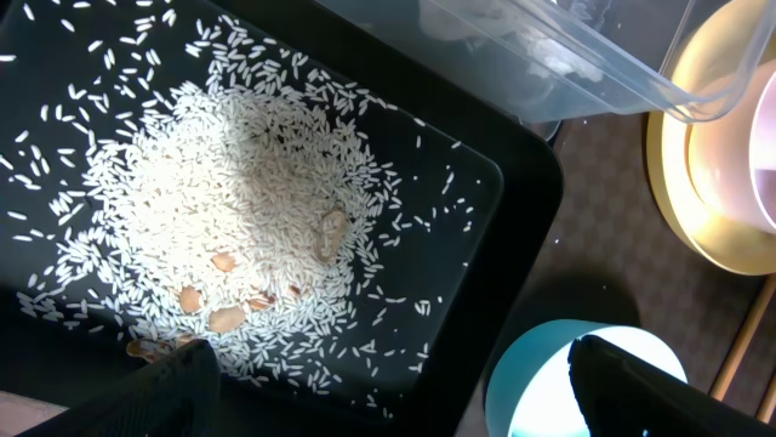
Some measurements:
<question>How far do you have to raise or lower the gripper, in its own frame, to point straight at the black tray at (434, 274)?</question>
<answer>Down: 5.6 cm</answer>
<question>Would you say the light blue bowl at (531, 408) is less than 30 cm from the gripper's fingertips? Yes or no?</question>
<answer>Yes</answer>
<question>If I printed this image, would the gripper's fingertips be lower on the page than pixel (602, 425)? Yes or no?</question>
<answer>No</answer>
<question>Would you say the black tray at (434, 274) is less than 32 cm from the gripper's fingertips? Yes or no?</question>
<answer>Yes</answer>
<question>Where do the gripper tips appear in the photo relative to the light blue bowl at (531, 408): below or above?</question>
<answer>Above</answer>
